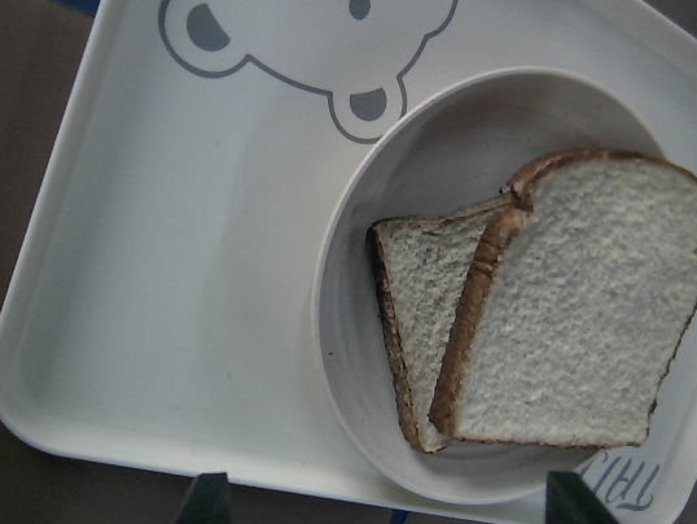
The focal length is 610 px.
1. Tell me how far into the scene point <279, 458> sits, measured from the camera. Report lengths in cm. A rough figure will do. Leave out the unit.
28
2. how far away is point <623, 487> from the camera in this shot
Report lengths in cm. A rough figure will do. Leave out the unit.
37
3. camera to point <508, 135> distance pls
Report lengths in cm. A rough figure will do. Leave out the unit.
27
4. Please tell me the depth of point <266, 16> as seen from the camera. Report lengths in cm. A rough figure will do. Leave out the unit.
24
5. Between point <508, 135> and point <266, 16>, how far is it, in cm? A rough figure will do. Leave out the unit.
12
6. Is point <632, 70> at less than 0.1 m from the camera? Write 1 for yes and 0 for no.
0
